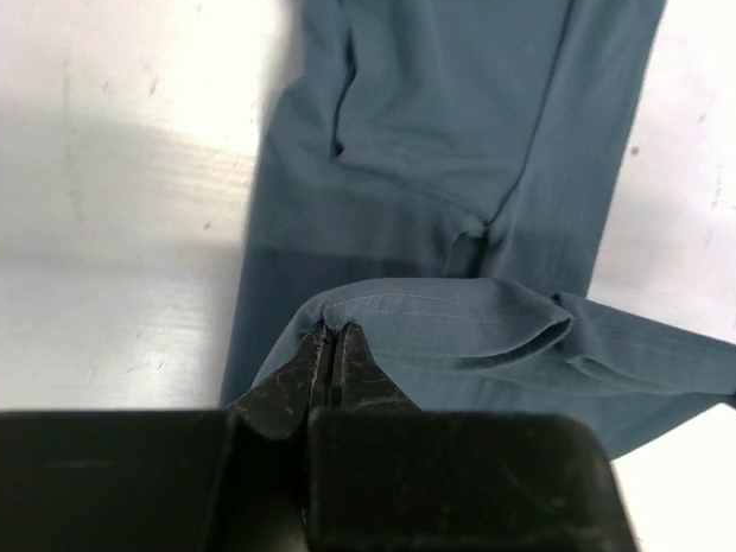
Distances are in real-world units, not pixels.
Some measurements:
spatial distance the spot at (622,322) to the spot at (110,327) = 23.7 centimeters
the spot at (37,350) camera distance = 20.1 centimeters
farthest of the spot at (48,150) and the spot at (622,322) = The spot at (622,322)
depth of the spot at (255,252) = 23.0 centimeters
depth reading for the spot at (110,327) = 21.2 centimeters
the spot at (268,183) camera distance = 22.5 centimeters
depth of the spot at (585,297) = 33.5 centimeters
